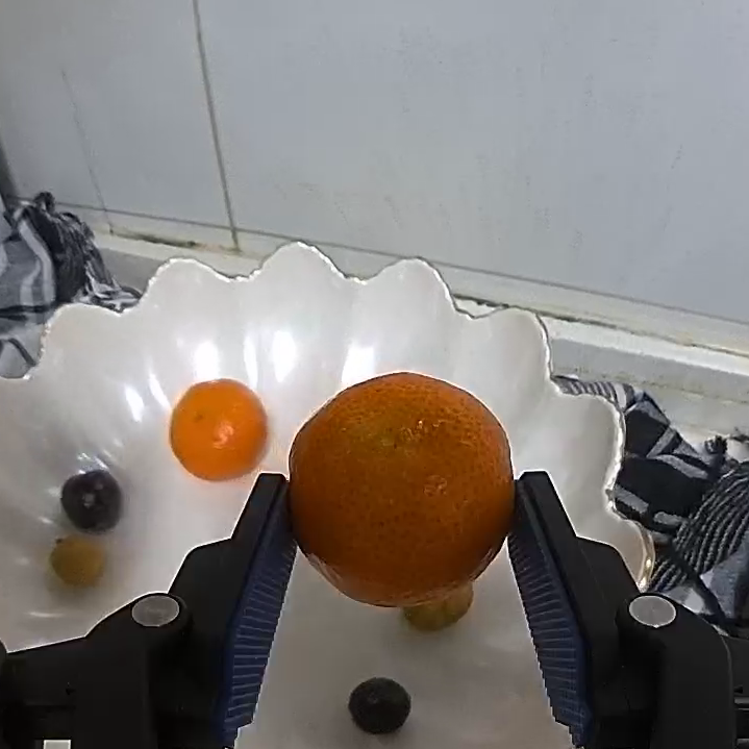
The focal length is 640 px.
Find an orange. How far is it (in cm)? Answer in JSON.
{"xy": [398, 500], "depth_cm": 10.2}
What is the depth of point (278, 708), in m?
0.203
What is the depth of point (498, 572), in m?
0.237
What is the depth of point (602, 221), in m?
0.279
